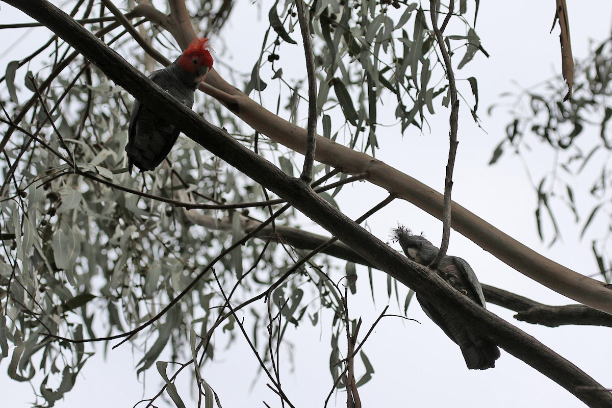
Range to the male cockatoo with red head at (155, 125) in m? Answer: 1.59 metres.
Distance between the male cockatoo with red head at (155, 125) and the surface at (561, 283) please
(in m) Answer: 0.84 metres.
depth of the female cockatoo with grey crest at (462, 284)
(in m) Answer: 1.56 metres.
